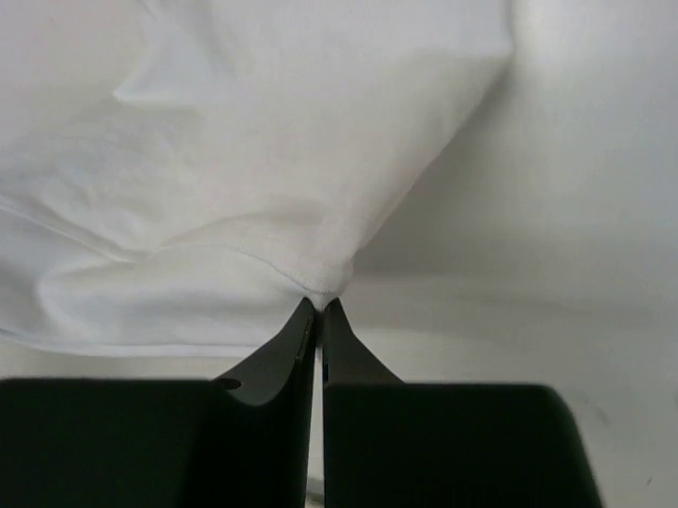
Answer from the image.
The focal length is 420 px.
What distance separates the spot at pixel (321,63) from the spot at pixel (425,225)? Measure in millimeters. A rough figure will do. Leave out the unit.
125
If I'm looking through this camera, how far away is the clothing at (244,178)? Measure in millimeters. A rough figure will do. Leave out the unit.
274
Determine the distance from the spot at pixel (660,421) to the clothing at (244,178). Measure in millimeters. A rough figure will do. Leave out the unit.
320
